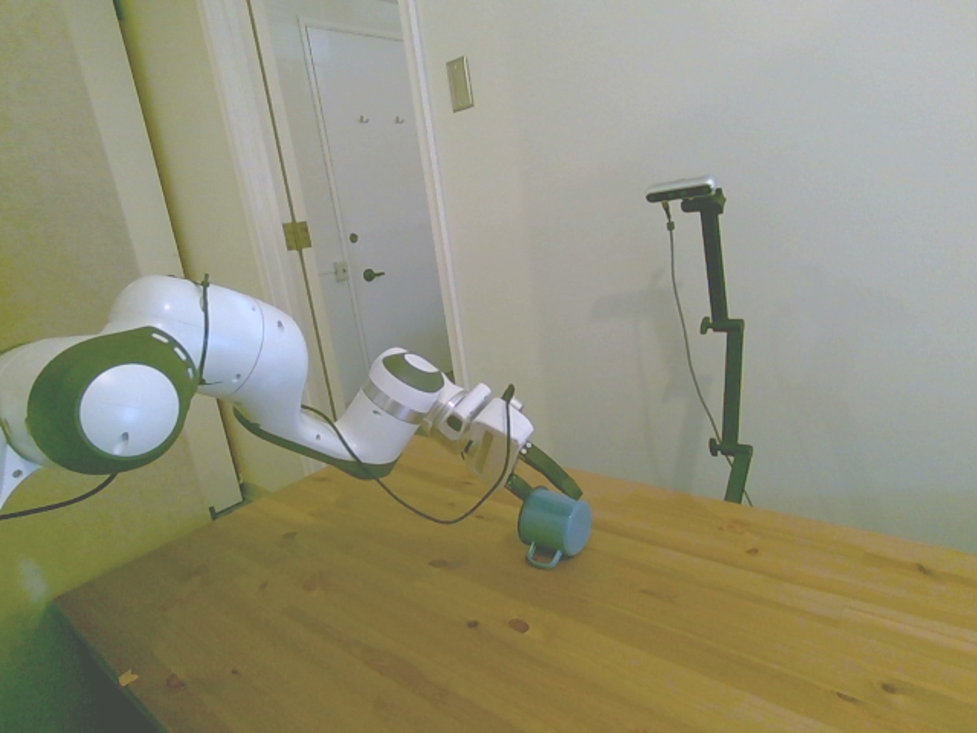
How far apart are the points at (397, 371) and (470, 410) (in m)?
0.111
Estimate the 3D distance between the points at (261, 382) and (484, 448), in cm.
35.5
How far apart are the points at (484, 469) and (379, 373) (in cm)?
23.3
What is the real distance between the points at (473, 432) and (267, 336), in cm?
32.7
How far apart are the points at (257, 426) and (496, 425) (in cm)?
29.3
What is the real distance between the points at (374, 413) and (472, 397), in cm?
13.2
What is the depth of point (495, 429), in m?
0.790
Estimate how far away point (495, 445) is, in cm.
82.9
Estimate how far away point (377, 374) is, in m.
0.788
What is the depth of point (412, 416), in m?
0.789
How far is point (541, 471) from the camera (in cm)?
81.0
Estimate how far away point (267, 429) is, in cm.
67.2
